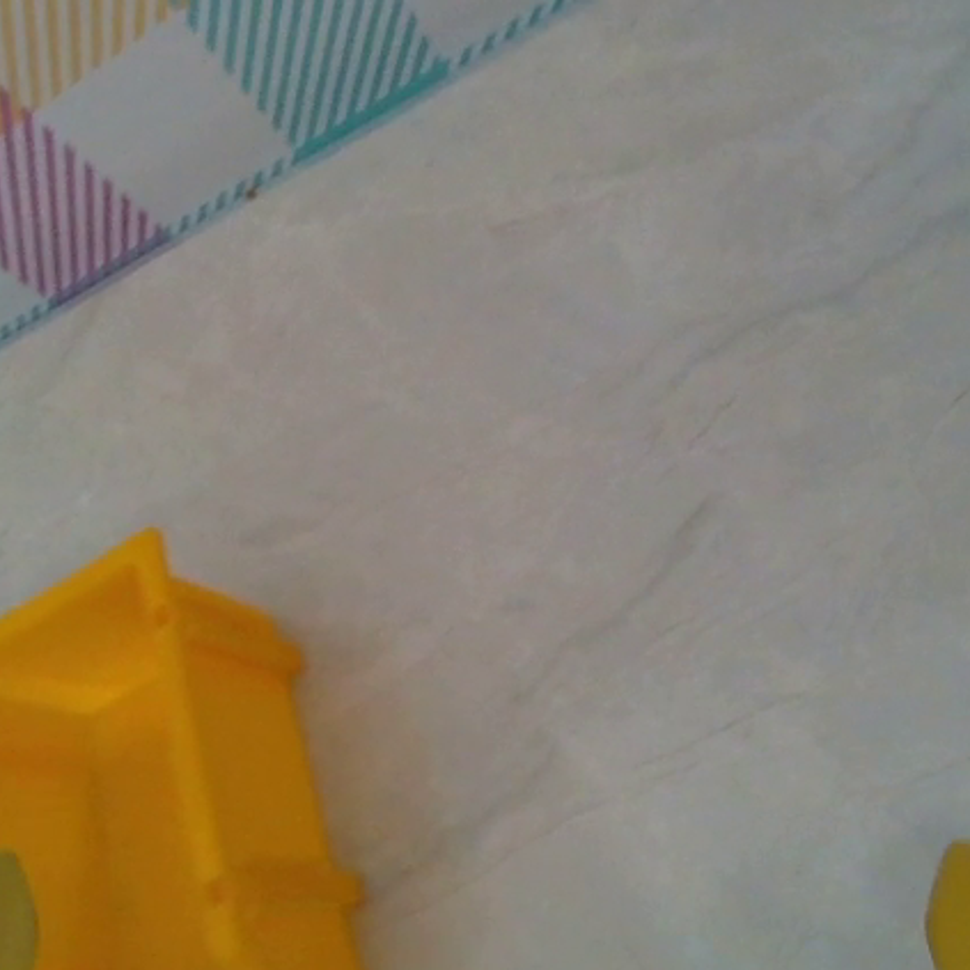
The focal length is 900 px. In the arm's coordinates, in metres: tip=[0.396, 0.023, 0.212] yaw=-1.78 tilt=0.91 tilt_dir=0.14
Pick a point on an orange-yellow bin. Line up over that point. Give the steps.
Orange-yellow bin: at (111, 734)
Where the gripper would land: (750, 904)
Error right in the picture ≈ -0.253 m
Error up in the picture ≈ 0.068 m
Picture right, in the arm's axes = (cos(yaw), sin(yaw)) = (cos(-1.78), sin(-1.78)) = (-0.208, -0.978)
Picture up, in the arm's axes = (-sin(yaw), cos(yaw)) = (0.978, -0.208)
Move = error right * picture right + error up * picture up = -0.253 * (-0.208, -0.978) + 0.068 * (0.978, -0.208) = (0.119, 0.233) m
Target = tip + move = (0.396, 0.023) + (0.119, 0.233) = (0.515, 0.256) m
Length of the move = sqrt(0.119^2 + 0.233^2) = 0.262 m
Lined up before the move (within 0.02 m)? 0.262 >= 0.02, so no
